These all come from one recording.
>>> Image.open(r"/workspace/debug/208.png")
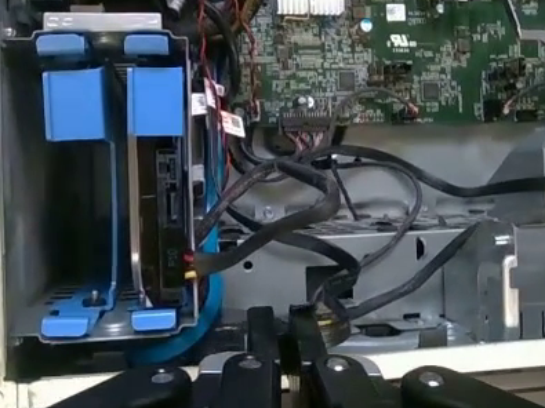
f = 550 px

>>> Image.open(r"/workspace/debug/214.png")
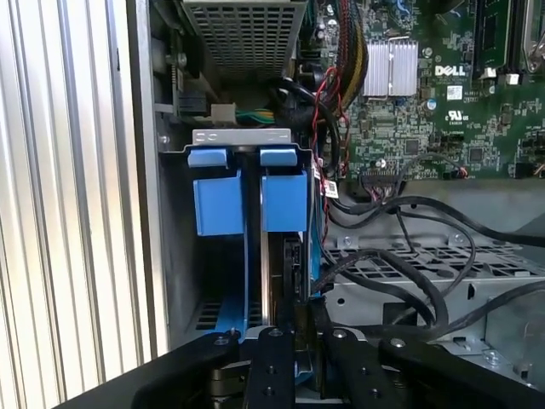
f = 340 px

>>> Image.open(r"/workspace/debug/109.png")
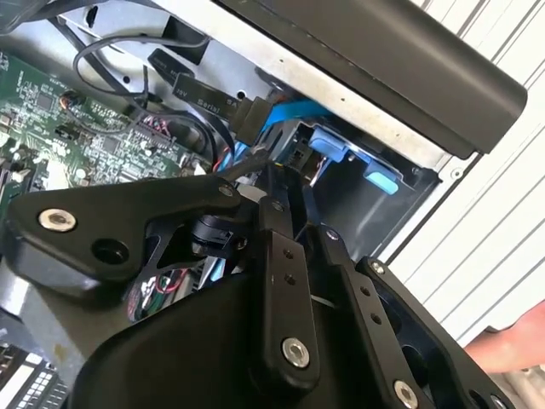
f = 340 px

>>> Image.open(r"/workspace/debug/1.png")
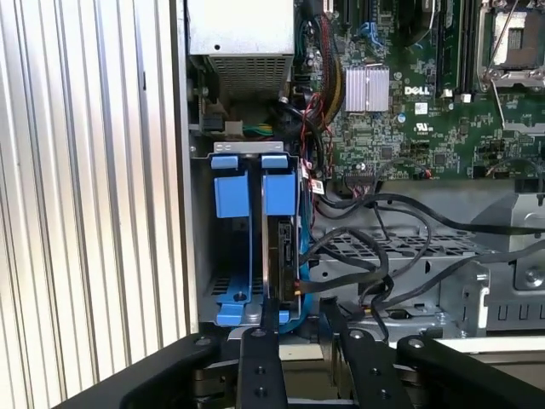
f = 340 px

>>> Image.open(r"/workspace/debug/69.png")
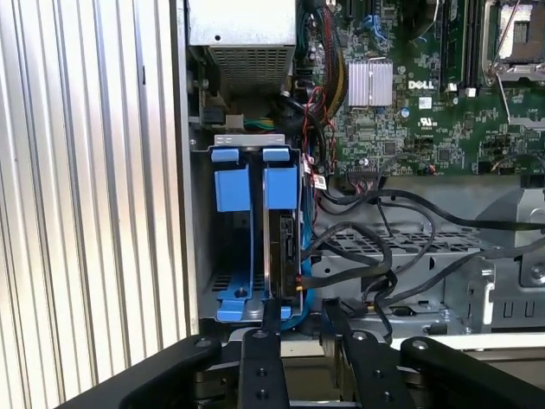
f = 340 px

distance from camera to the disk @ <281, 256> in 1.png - 0.23 meters
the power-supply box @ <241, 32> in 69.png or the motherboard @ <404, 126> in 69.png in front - the power-supply box
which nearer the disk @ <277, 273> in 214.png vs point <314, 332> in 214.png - point <314, 332> in 214.png
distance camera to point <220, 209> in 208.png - 0.23 meters
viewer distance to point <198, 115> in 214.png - 0.17 meters
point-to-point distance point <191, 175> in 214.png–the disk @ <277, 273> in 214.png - 0.06 meters
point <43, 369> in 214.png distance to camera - 0.32 meters
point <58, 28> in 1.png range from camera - 0.34 meters
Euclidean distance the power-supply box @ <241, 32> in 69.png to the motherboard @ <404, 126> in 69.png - 0.22 meters
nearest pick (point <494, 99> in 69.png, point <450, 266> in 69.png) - point <450, 266> in 69.png
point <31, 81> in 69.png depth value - 0.35 meters
